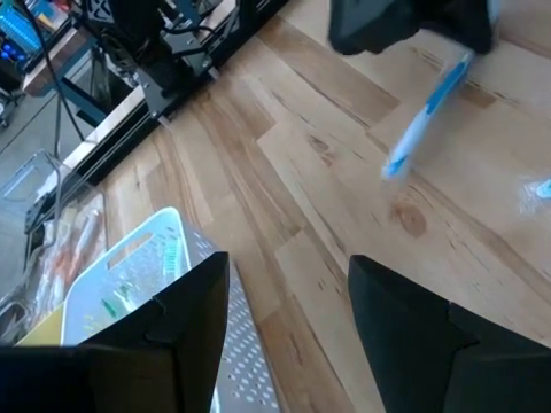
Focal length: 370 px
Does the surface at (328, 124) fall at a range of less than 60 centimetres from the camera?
Yep.
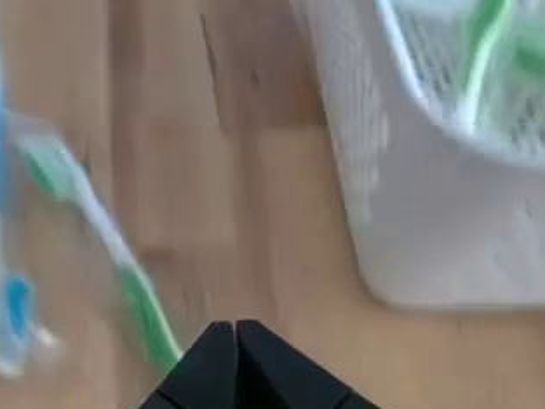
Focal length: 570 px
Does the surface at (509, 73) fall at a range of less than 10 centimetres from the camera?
Nope.
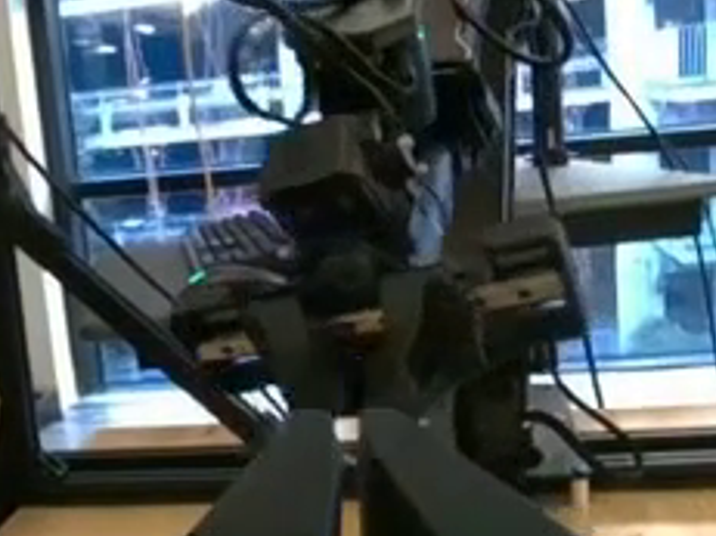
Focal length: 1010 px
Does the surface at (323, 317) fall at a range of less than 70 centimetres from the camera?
Yep.
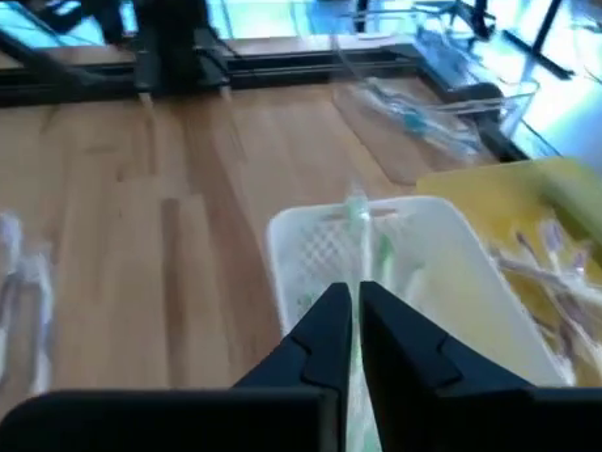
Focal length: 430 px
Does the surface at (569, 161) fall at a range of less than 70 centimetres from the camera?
Yep.
